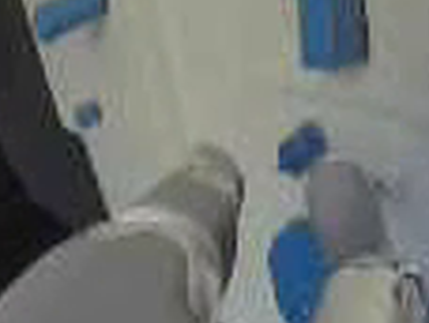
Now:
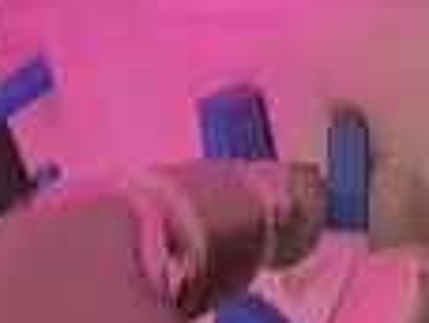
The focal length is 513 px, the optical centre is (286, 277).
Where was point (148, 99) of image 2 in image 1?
[224, 6]
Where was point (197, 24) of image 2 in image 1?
out of view
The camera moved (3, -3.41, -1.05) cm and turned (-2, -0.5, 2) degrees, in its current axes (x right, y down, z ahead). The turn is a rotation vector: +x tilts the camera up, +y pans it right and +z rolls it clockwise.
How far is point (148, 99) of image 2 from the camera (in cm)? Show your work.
Same point in image 1: (224, 6)
Lens distortion: too large to triangulate
Depth by eye ≈ 20.0 cm
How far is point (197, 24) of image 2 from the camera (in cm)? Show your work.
Same point in image 1: out of view, so can't triangulate
Depth by eye ≈ 16.0 cm
